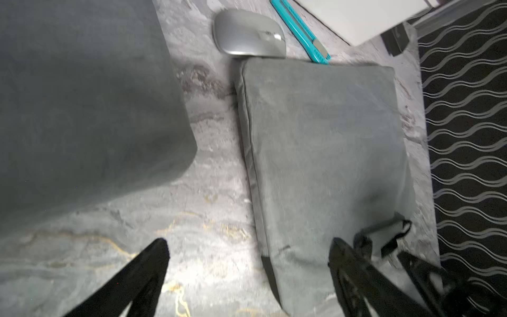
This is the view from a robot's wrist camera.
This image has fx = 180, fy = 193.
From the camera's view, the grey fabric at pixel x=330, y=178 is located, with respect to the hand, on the right.
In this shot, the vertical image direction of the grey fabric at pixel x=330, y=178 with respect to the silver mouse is down.
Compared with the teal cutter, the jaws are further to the left in the image.
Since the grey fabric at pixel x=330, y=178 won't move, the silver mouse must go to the right in the image to meet it.
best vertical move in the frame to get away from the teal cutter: down
